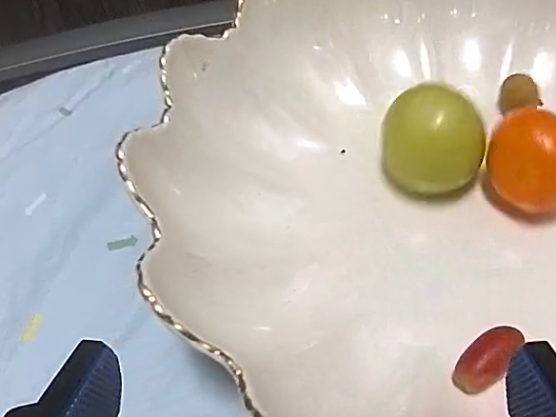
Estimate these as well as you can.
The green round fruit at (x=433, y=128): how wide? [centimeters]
about 4.6 cm

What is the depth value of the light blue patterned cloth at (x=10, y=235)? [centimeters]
about 27.3 cm

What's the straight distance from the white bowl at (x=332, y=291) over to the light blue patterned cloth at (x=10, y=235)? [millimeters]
about 168 mm

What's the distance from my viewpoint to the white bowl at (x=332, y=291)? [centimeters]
about 24.1 cm

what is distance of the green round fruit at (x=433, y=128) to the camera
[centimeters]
about 24.4 cm

